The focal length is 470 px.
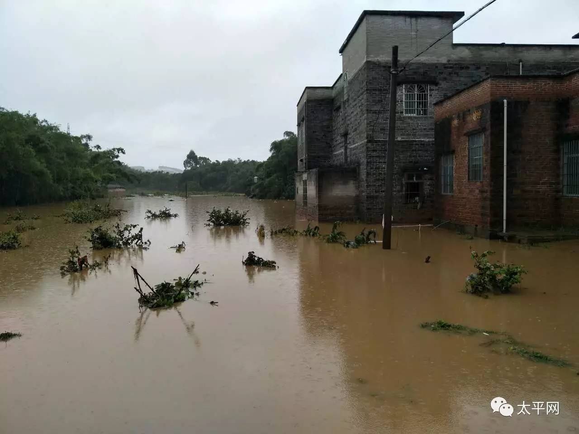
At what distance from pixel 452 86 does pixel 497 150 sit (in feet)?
21.9

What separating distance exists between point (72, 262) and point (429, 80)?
1546 centimetres

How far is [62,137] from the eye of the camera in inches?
1745

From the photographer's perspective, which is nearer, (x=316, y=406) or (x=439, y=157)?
(x=316, y=406)

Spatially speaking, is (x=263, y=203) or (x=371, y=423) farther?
(x=263, y=203)

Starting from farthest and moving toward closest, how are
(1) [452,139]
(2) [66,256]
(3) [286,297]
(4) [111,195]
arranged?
(4) [111,195] → (1) [452,139] → (2) [66,256] → (3) [286,297]

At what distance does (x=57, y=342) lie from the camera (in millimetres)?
5699

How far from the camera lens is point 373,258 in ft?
37.4

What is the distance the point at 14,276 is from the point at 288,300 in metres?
5.97

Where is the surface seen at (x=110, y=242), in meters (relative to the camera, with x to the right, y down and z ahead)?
(-5.27, 0.75, 13.91)

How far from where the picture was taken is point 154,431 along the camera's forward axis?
144 inches

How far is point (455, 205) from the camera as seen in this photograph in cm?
1666

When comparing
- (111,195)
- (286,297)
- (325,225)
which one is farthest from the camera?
(111,195)

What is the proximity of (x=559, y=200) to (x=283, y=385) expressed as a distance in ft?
40.9

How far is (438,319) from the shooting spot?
638cm

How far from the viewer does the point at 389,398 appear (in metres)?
4.12

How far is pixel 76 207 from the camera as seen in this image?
92.1 feet

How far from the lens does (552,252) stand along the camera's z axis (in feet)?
37.8

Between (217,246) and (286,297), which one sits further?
(217,246)

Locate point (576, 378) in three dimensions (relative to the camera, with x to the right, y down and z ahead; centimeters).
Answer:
(267, 151, 441)

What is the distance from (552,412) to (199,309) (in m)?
4.78

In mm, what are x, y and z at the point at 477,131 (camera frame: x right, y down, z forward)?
(5822, -2641, 14672)

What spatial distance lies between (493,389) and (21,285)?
8222mm
